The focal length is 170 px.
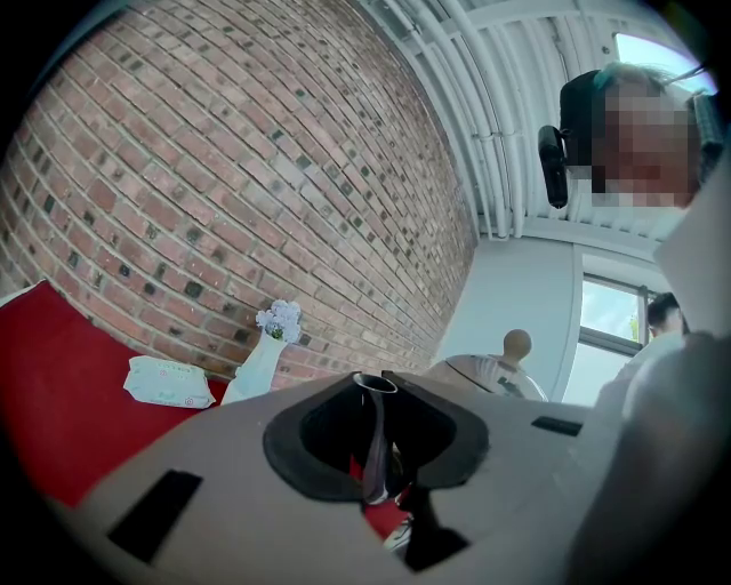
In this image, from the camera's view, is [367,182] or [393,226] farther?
[393,226]

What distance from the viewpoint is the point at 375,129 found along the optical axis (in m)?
0.560

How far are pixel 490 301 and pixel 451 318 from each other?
1.327 ft

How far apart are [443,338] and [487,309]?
49.3 centimetres

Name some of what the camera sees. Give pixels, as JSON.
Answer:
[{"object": "thin metal spout", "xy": [377, 446]}]

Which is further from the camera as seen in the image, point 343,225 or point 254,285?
point 343,225

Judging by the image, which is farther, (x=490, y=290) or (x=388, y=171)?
(x=490, y=290)

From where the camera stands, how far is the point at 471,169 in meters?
1.116

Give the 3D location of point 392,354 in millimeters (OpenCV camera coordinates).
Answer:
(139, 386, 975)

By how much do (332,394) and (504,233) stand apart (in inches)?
77.04

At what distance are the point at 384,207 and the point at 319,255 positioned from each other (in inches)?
14.12

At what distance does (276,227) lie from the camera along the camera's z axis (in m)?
0.436

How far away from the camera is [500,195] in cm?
109.1

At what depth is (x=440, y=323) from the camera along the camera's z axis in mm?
1381

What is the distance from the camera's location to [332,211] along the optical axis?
1.775 ft

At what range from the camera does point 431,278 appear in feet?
3.579

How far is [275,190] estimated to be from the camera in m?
0.406

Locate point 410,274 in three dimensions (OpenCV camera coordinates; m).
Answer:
(0.226, -0.079, 0.917)
